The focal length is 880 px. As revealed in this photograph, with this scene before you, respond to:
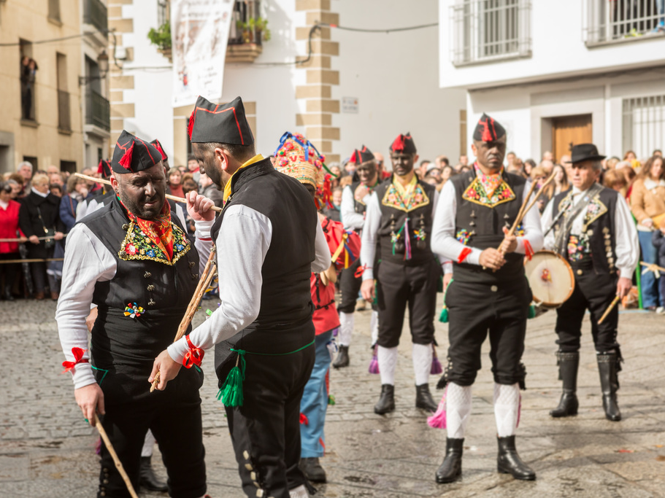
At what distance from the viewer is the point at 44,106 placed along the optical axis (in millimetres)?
28777

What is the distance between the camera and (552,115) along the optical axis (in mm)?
19621

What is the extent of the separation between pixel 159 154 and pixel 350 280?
5.17 m

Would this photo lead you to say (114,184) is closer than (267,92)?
Yes

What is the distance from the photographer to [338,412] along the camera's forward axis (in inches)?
276

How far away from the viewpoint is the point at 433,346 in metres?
7.73

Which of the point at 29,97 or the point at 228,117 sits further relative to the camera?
the point at 29,97

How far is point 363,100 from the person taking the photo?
21.2 metres

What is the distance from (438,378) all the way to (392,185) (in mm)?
2059

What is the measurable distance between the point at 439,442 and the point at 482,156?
2048 millimetres

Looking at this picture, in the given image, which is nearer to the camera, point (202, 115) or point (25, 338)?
point (202, 115)

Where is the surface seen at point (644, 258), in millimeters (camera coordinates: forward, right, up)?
(12227, 4345, -132)

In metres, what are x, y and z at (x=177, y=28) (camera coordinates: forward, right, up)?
(20.04, -3.56, 5.07)

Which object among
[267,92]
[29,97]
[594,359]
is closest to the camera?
[594,359]

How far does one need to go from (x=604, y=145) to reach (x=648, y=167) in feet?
21.3

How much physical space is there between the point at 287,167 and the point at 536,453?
8.38 ft

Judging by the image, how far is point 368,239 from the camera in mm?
7248

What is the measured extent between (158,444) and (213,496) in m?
1.18

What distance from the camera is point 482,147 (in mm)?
5591

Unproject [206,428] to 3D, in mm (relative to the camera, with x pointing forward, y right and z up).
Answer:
(6561, -947, -1347)

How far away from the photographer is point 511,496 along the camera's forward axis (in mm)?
5025

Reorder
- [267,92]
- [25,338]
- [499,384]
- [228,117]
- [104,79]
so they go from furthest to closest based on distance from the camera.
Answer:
[104,79], [267,92], [25,338], [499,384], [228,117]

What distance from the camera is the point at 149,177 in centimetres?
395
